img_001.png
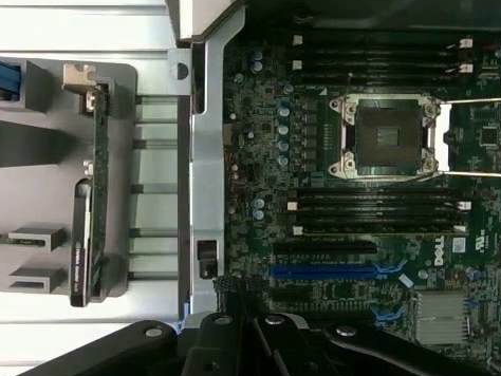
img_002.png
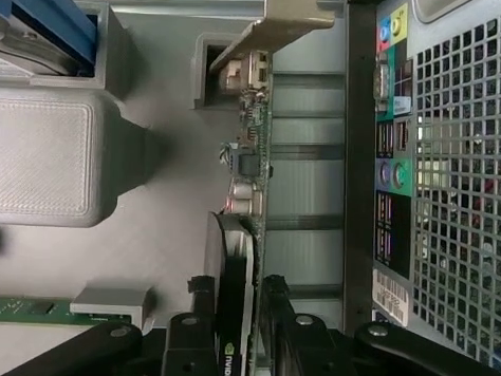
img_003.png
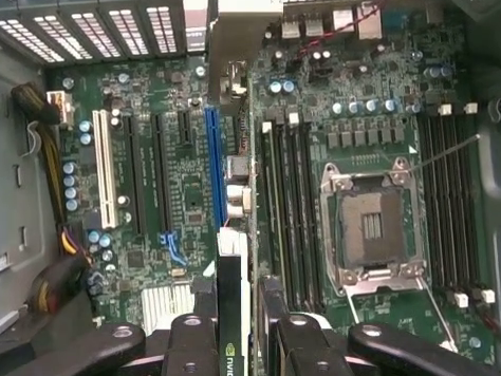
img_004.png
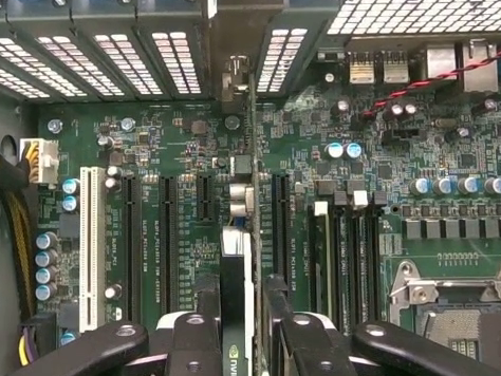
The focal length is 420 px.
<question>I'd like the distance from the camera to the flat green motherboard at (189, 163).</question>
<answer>23 cm</answer>
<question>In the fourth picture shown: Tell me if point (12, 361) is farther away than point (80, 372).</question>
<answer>yes</answer>
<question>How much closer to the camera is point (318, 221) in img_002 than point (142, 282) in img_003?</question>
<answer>7 cm</answer>
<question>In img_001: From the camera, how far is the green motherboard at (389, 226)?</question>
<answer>37 cm</answer>
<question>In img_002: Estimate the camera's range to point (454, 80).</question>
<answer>15 cm</answer>
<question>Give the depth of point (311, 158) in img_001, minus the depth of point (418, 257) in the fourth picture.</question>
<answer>12 cm</answer>
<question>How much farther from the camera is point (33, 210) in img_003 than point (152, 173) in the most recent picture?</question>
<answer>4 cm</answer>
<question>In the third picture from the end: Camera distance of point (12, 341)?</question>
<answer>22 cm</answer>
